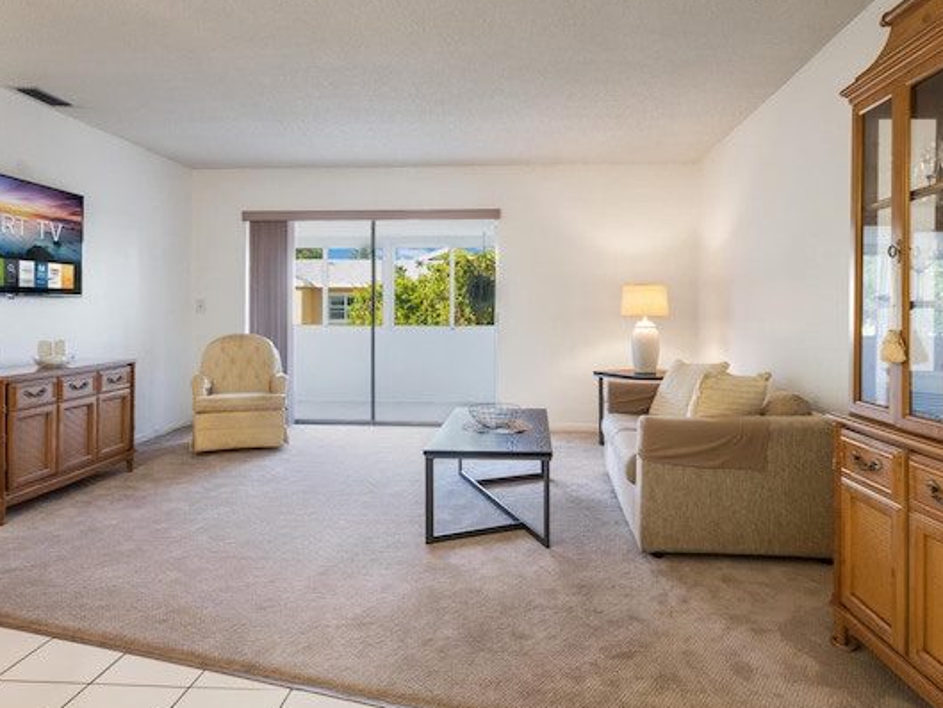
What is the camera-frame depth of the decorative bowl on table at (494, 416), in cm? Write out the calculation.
Edge pixels: (469, 414), (520, 414)
Actual size parallel to the image plane ≈ 30.0 cm
Apparent size = 520 − 469 = 51 px
Focal length ≈ 610 px
Depth = focal length × actual size / apparent size = 610 × 30.0 / 51 = 358.8 cm
